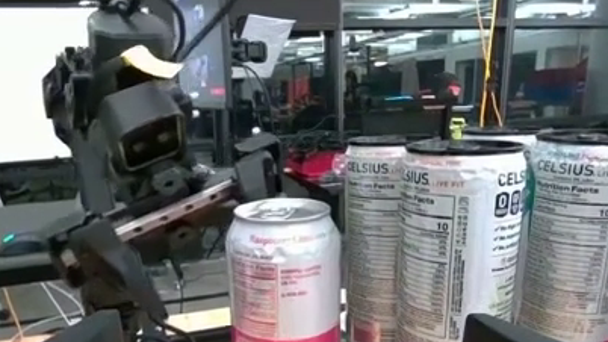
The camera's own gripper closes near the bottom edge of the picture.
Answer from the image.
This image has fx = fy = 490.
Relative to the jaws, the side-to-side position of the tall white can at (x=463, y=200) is 3 inches right.
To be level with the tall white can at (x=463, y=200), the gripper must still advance 5 inches.
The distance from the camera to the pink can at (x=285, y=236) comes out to 10 inches.
